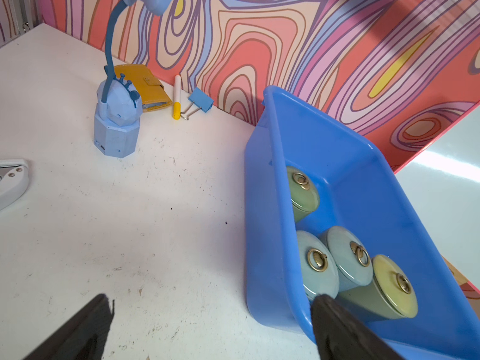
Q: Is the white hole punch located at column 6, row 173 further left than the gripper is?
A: Yes
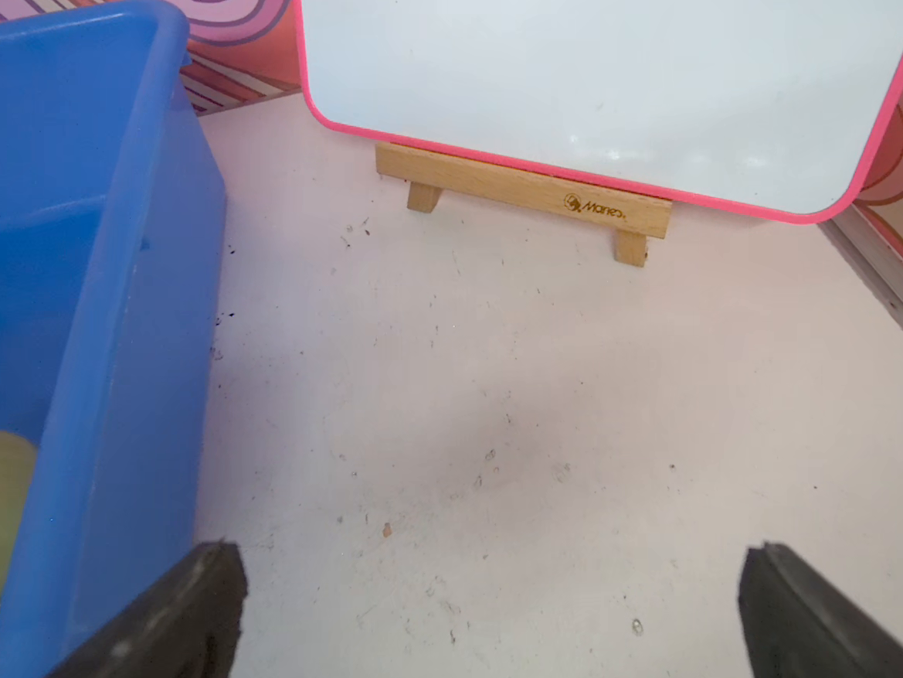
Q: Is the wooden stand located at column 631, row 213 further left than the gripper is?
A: No
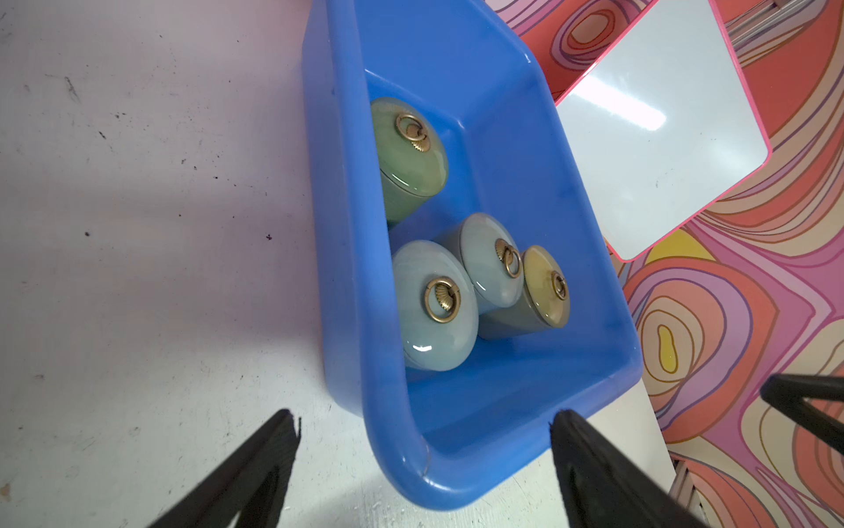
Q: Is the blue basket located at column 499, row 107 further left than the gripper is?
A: No
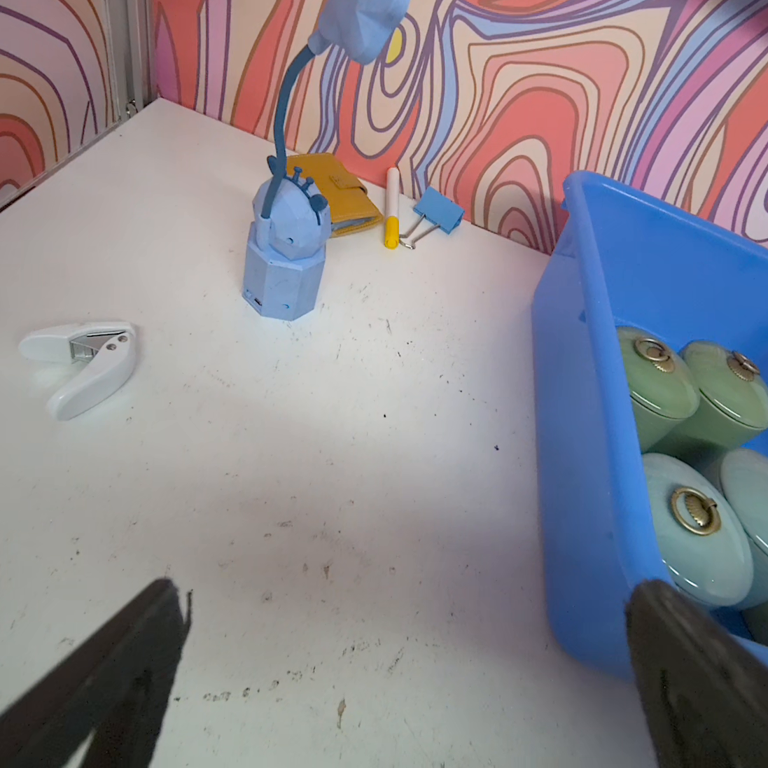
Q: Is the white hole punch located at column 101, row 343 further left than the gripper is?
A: Yes
